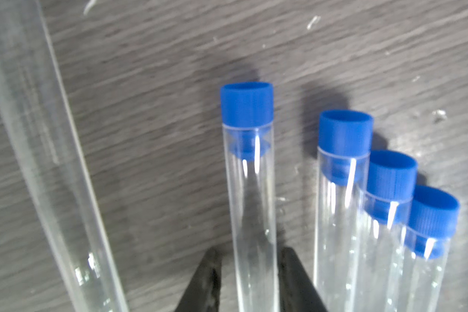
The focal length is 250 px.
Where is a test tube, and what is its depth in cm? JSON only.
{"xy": [257, 268], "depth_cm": 9.2}
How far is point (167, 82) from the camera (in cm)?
7.8
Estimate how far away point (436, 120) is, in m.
0.086
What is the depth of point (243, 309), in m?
0.099
